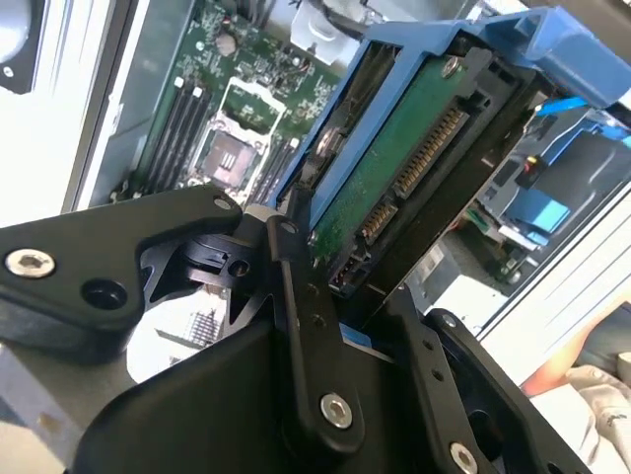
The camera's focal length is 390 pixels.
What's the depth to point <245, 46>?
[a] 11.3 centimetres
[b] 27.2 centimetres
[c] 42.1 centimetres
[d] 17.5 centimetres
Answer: c
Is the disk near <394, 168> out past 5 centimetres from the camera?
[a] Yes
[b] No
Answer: a
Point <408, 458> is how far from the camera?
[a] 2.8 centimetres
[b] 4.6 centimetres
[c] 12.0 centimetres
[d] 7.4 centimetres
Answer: d
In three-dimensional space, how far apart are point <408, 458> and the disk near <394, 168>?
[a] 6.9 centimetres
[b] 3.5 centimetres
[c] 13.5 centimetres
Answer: a
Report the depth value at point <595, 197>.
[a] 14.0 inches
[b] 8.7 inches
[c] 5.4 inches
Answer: a
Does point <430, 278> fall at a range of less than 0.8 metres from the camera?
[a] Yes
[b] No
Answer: a
